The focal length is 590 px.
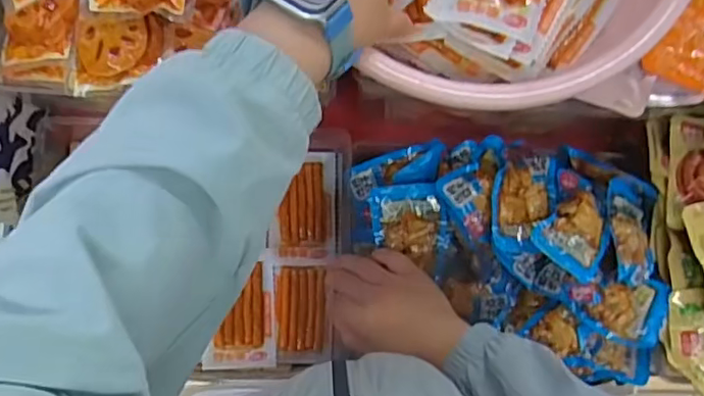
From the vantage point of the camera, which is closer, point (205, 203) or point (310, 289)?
point (205, 203)

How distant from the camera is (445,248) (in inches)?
22.02

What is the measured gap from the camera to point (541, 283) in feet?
1.80

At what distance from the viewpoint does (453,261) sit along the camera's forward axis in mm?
564

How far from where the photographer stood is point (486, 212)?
21.29 inches

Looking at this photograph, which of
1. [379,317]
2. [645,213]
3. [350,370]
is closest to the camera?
[350,370]

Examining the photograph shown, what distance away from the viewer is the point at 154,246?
0.890ft

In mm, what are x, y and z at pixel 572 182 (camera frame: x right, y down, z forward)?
(212, -15, 568)

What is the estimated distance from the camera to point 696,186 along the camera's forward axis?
565mm

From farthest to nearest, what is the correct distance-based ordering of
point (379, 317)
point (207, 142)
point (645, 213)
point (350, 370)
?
point (645, 213) > point (379, 317) > point (350, 370) > point (207, 142)

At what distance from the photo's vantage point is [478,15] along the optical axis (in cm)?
42.8

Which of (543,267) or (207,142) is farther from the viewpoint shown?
(543,267)

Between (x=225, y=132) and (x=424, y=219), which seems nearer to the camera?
(x=225, y=132)

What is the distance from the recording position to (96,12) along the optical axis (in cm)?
47.2

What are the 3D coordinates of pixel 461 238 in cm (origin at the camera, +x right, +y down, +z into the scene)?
(10.3, 3.8, 55.3)

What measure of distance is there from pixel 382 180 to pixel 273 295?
0.16m

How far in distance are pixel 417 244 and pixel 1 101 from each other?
40.0cm

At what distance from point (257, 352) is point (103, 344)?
0.36 meters

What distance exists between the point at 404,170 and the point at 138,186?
341mm

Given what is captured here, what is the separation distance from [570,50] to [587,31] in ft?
0.07

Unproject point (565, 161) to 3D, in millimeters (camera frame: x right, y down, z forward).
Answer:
(212, -35, 589)

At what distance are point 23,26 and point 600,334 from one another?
1.883 feet

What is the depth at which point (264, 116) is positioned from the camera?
293mm
